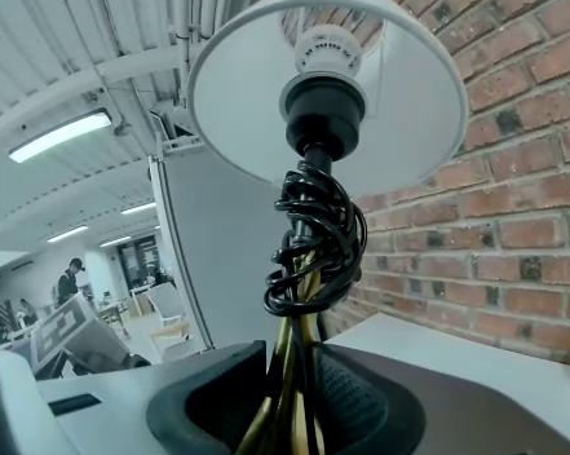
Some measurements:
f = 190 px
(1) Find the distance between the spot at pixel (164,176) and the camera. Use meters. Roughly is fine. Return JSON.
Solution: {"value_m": 0.73}
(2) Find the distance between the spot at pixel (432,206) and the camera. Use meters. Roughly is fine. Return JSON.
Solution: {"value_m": 0.35}
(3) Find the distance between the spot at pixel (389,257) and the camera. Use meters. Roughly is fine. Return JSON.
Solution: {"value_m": 0.49}
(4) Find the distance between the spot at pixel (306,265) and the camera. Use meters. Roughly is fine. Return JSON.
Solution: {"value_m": 0.10}
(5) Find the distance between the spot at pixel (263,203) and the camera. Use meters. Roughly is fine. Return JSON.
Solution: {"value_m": 0.87}
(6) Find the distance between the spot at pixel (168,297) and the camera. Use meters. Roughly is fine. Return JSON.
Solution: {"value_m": 1.80}
